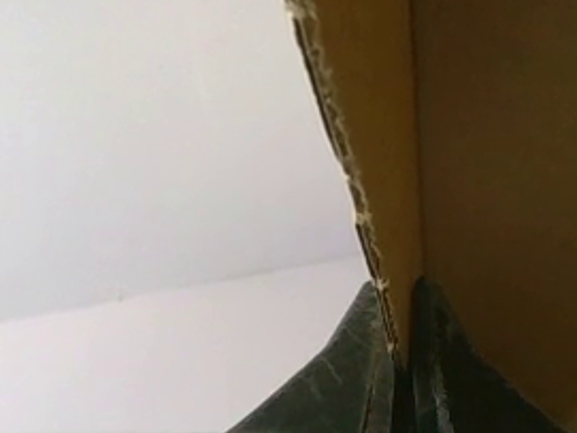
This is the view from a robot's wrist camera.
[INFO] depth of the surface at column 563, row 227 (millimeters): 179
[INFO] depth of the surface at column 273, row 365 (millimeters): 940
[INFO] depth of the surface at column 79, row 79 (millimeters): 709
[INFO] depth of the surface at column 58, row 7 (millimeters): 643
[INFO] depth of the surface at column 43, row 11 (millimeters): 644
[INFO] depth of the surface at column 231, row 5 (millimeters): 659
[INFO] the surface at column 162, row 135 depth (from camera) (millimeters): 779
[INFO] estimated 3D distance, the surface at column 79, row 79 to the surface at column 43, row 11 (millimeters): 77
